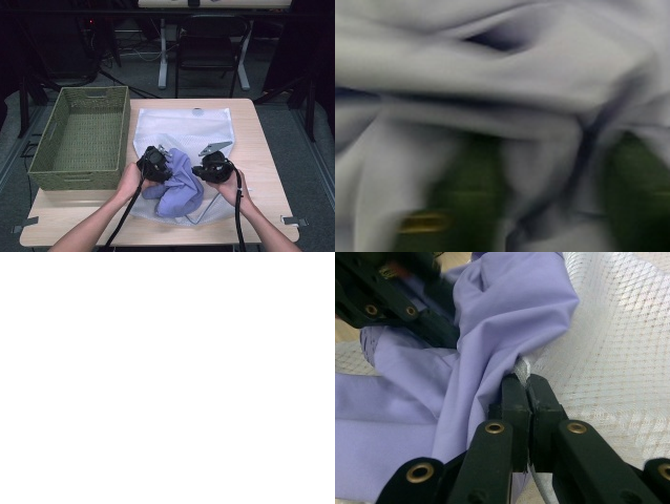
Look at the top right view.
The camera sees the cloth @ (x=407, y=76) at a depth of 4 inches.
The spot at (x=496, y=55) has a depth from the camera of 4 inches.
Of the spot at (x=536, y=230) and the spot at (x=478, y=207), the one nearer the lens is the spot at (x=478, y=207).
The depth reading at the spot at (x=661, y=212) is 3 inches.
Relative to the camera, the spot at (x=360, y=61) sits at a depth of 4 inches.
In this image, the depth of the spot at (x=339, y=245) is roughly 4 inches.
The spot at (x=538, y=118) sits 4 inches from the camera.
